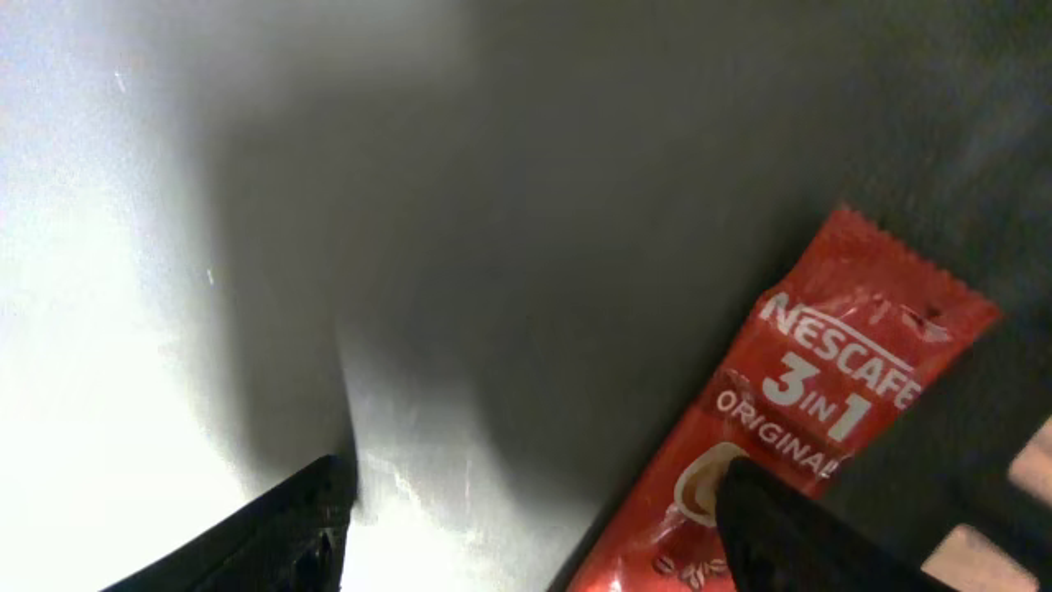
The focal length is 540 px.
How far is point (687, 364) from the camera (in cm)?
9.2
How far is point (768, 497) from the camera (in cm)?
7.8
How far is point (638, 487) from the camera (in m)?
0.092
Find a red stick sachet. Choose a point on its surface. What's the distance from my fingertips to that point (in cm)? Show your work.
Where the fingertips would meet: pixel (524, 485), depth: about 9.5 cm
Red stick sachet: pixel (857, 331), depth: about 7.8 cm
Ahead = object depth - fingertip depth = 7.8 - 9.5 = -1.7 cm
Right of the fingertips: about 4.9 cm
Down from the fingertips: about -2.9 cm
Distance = sqrt(ahead^2 + right^2 + down^2) = sqrt((-1.7)^2 + 4.9^2 + (-2.9)^2) = 5.9 cm
